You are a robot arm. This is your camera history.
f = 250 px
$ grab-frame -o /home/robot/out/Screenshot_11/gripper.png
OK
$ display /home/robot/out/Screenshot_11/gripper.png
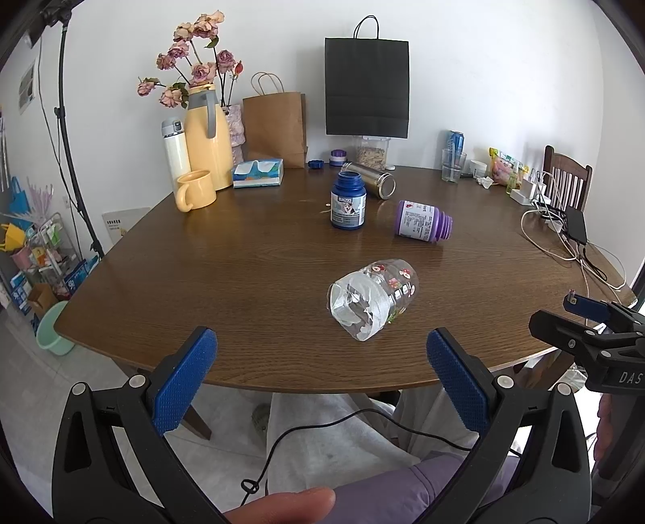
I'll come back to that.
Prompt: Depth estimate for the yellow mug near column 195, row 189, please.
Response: 518 mm.

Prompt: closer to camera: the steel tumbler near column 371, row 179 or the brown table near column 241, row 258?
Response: The brown table.

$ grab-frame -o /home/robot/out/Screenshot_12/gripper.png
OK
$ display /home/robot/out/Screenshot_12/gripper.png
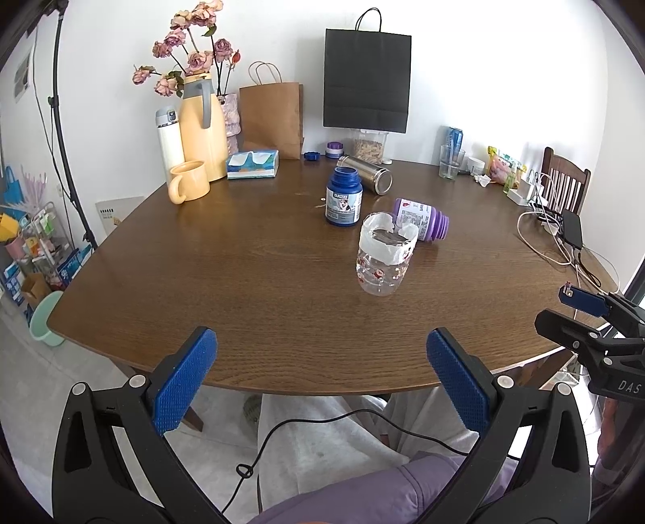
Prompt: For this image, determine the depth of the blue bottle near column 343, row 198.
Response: 409 mm.

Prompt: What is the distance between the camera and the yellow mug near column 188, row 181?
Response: 496 mm.

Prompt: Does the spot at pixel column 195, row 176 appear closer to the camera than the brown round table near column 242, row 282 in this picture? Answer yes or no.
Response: No.

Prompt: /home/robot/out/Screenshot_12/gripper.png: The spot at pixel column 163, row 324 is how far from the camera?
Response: 261 mm.

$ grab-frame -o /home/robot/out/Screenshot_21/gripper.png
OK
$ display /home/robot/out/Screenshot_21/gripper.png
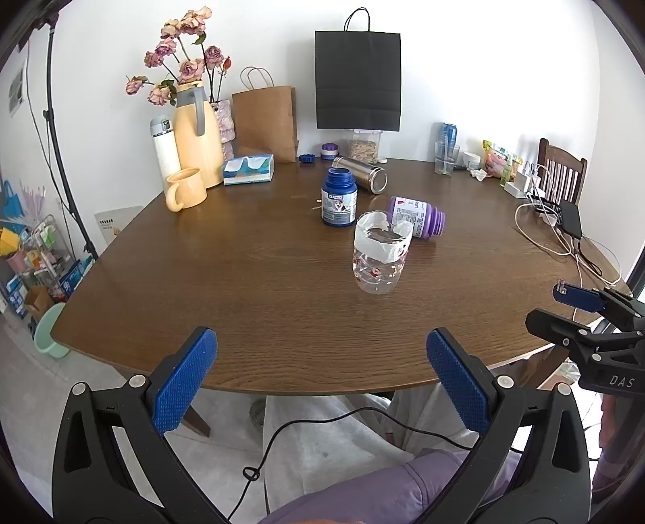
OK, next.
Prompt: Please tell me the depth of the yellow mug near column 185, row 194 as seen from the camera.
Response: 508 mm.

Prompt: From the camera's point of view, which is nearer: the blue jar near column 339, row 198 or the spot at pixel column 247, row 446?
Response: The blue jar near column 339, row 198.

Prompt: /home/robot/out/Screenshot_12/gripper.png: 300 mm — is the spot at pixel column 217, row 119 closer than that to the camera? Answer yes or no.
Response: No.

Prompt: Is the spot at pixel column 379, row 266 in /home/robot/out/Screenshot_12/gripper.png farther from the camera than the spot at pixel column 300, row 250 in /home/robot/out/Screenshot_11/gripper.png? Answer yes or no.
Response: No.

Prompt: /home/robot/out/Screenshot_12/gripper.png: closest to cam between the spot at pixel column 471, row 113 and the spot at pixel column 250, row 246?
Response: The spot at pixel column 250, row 246.

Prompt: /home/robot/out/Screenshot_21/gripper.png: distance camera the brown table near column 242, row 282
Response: 337 mm.

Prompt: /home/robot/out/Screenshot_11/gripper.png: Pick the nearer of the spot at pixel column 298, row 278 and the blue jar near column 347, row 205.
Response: The spot at pixel column 298, row 278.

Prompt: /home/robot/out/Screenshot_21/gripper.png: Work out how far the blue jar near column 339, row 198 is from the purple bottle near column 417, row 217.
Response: 135 mm.

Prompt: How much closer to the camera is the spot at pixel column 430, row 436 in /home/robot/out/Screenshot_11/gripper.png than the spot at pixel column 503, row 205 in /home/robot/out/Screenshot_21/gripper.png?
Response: 290 mm.

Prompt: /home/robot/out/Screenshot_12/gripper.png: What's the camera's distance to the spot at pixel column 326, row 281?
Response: 336 mm.

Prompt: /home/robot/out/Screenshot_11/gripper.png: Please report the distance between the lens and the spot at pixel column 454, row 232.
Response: 453 mm.

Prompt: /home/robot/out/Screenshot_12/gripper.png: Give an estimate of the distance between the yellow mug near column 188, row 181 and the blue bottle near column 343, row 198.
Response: 362 mm.

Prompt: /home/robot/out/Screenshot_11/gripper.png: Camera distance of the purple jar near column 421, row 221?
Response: 387 mm.

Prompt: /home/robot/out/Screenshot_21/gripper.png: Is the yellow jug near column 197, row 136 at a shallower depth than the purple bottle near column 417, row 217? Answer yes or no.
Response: No.

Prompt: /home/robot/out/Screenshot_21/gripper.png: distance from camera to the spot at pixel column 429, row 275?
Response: 345 mm.

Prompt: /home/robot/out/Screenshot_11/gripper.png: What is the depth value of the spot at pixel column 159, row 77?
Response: 611 mm.

